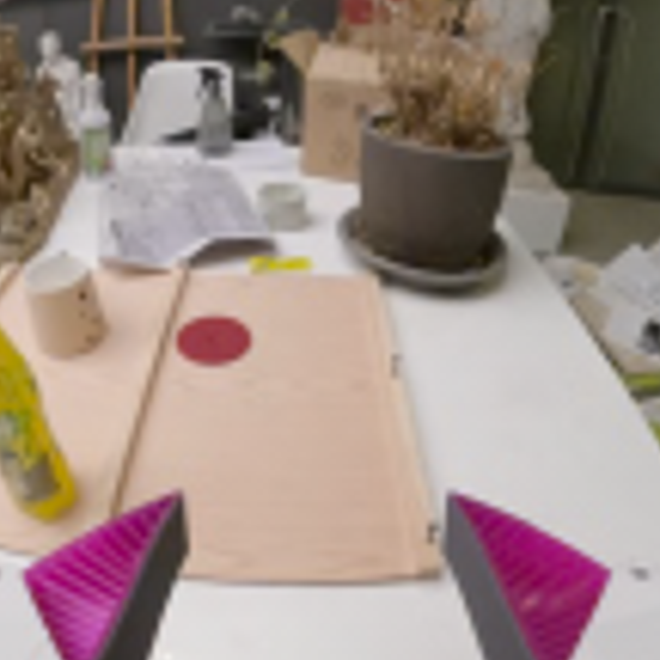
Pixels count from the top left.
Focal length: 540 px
1. Please tell me whether the yellow bottle located at 9,406 or the spot at pixel 308,9 is farther from the camera.
the spot at pixel 308,9
2. The spot at pixel 632,632 — depth?
3.0 inches
3. What depth would a depth sensor at the camera report for the spot at pixel 326,204?
38.9 inches
4. Length of the straight line joining the yellow bottle located at 9,406 and the spot at pixel 632,632?
15.3 inches
5. I need to know: is the spot at pixel 577,64 over 60 inches from the camera? (yes/no)
yes
